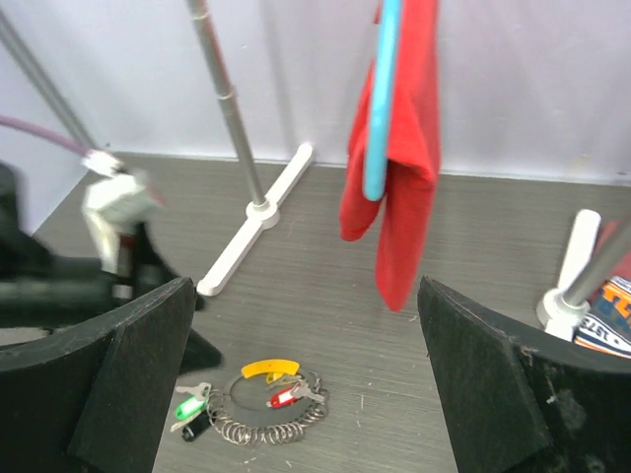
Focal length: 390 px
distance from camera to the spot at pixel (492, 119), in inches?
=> ~25.0 in.
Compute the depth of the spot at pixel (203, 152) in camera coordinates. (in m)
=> ~0.872 m.
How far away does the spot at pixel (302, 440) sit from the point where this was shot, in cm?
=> ~46.7 cm.
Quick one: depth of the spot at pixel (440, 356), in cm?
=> ~12.5 cm.
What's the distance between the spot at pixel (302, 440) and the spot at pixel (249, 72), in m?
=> ~0.599 m.
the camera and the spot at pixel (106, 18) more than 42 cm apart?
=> Yes.
